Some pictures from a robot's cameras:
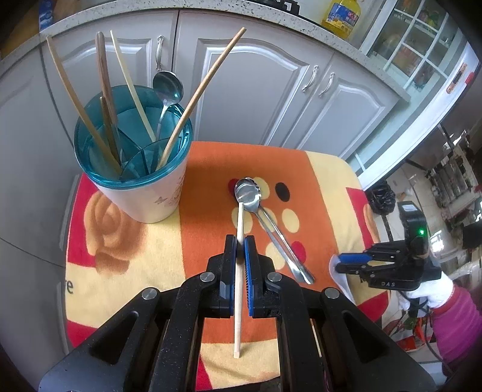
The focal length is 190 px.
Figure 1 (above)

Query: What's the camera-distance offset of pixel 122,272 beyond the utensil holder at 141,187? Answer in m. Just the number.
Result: 0.052
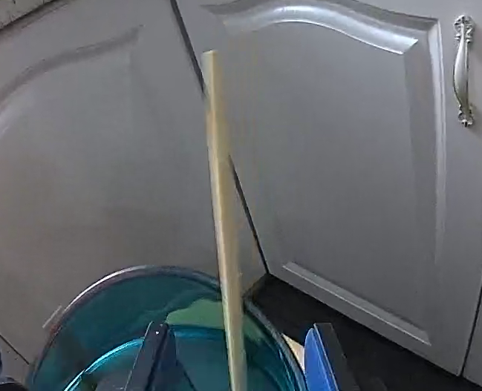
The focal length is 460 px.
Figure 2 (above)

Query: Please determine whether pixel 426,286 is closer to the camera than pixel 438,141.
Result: no
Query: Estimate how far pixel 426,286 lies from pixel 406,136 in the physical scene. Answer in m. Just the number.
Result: 0.244
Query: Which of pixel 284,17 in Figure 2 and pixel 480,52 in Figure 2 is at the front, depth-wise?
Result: pixel 480,52 in Figure 2
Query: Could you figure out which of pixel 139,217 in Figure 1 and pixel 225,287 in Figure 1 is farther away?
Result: pixel 139,217 in Figure 1
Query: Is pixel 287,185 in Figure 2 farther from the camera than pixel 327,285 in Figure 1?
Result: yes
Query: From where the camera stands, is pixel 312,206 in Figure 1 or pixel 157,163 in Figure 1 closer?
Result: pixel 157,163 in Figure 1
